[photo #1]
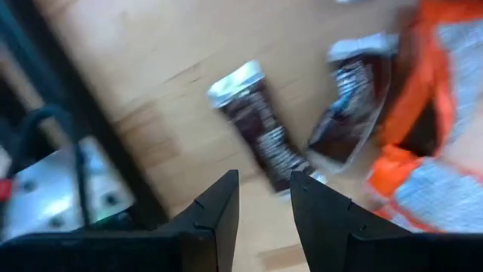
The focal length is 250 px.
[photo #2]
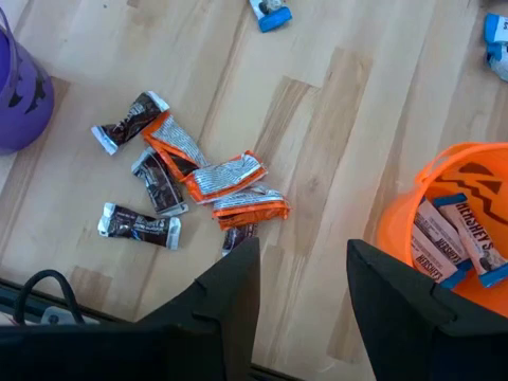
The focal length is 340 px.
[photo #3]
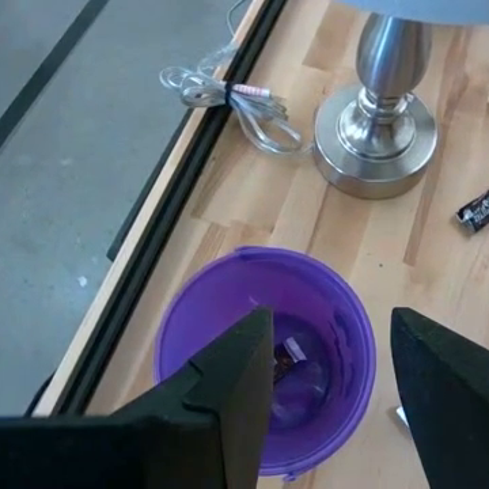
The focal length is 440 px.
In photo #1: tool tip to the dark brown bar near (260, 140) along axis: 2.9 cm
